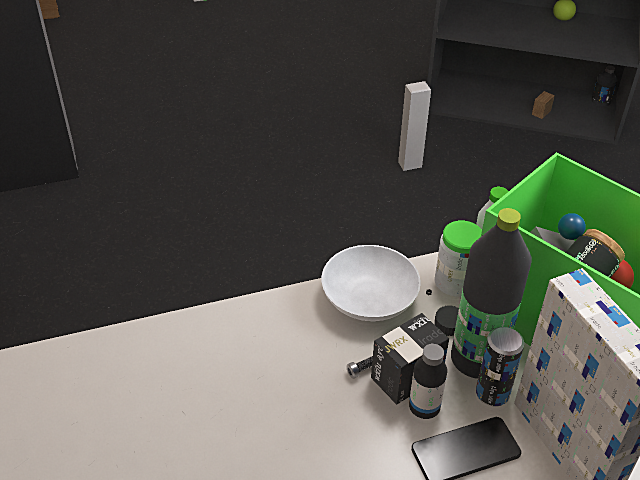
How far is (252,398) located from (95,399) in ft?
0.795

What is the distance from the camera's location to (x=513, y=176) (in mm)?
2807

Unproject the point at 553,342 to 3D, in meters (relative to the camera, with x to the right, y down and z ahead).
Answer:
(0.318, 0.139, 1.150)

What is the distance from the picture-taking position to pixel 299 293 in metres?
1.469

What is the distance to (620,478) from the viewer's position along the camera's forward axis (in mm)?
1157

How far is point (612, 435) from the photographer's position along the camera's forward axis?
1.083 meters

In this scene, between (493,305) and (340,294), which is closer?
(493,305)

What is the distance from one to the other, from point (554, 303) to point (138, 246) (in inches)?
65.85

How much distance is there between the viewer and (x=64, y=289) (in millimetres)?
2424

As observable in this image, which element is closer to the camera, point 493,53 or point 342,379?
point 342,379

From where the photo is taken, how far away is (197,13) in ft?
11.679

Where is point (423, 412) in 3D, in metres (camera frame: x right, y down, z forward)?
(0.156, 0.260, 1.275)

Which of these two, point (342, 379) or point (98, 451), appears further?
point (342, 379)

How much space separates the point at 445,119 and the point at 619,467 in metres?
2.045

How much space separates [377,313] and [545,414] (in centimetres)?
33.4

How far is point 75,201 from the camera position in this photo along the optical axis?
2.697m

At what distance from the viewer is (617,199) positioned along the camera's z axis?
1.359 meters
